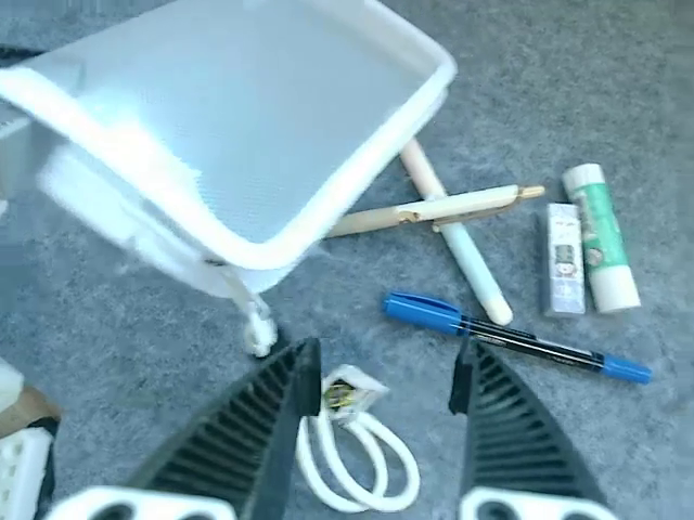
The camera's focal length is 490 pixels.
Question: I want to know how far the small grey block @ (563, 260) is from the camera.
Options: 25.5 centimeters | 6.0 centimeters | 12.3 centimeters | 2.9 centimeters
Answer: 25.5 centimeters

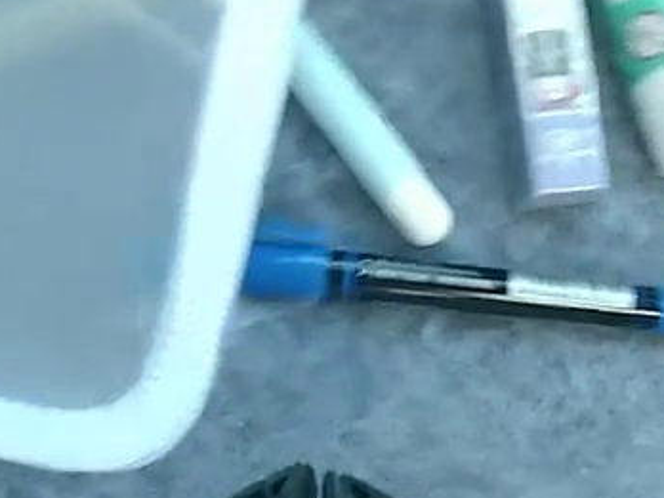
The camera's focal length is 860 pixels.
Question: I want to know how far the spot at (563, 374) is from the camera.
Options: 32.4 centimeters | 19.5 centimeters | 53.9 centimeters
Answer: 19.5 centimeters

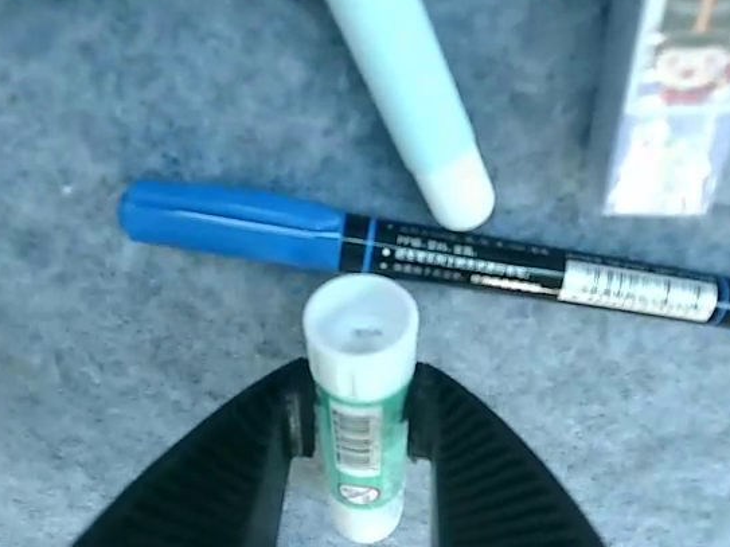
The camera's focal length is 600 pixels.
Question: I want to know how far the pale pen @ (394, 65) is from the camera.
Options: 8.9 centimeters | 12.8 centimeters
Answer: 8.9 centimeters

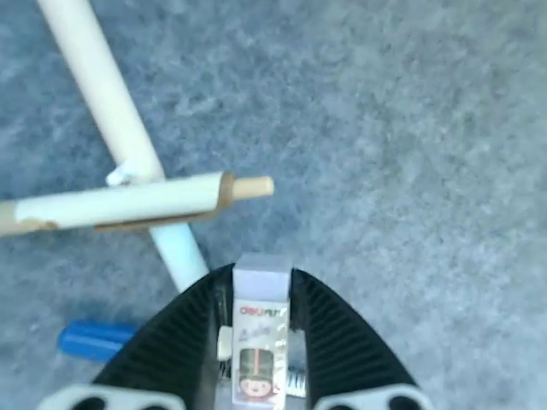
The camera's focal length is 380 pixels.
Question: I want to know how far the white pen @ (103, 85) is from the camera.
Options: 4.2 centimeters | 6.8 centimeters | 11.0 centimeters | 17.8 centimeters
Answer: 11.0 centimeters

